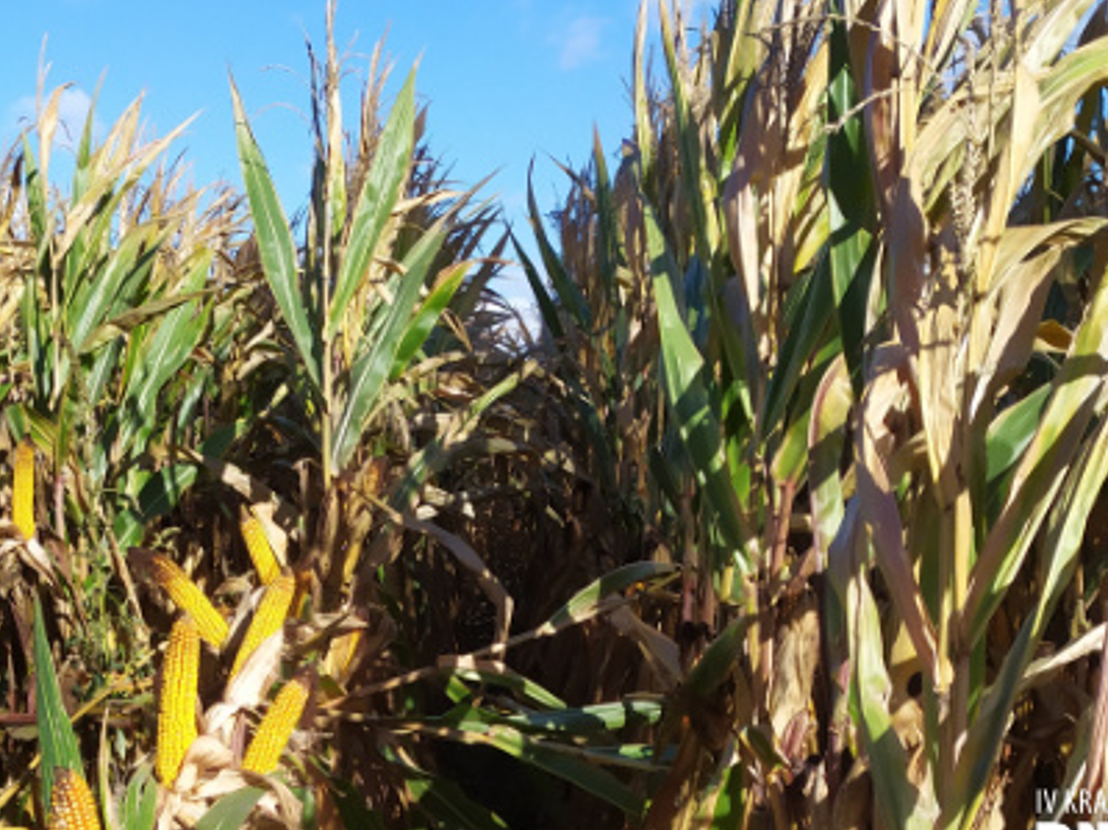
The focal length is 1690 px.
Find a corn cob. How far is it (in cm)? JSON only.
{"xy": [179, 700], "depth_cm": 188.2}
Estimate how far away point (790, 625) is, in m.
2.062
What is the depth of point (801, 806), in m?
1.991
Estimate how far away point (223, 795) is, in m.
1.940
